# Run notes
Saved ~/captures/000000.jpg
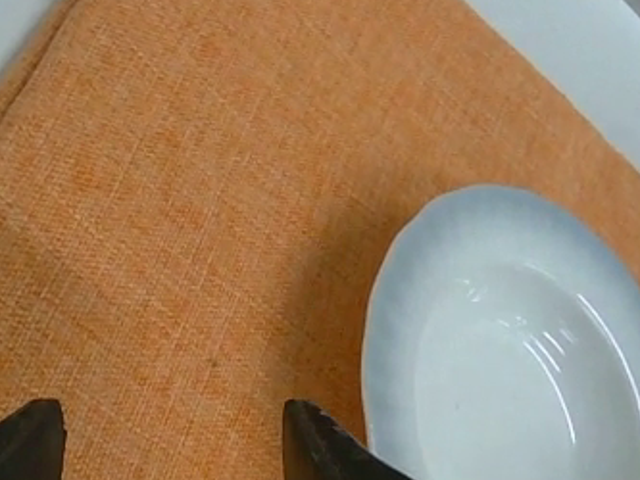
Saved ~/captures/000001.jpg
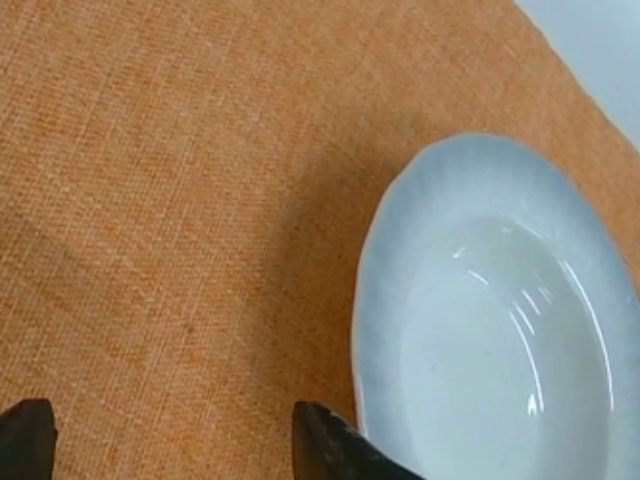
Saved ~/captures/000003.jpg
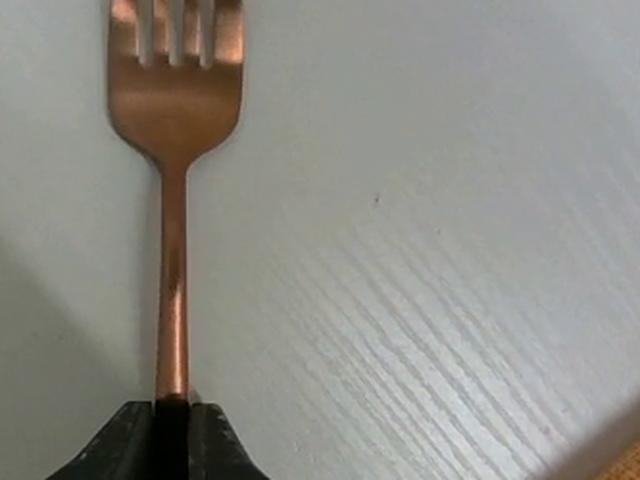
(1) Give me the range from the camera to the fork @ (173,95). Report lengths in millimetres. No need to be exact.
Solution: ~144 mm
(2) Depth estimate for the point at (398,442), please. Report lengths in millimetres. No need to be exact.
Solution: ~152 mm
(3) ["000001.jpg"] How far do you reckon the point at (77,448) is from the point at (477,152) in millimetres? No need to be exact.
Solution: ~172 mm
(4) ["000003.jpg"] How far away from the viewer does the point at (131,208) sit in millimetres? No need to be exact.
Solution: ~144 mm
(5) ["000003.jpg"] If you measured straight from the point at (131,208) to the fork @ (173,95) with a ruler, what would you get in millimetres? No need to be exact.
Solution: ~23 mm
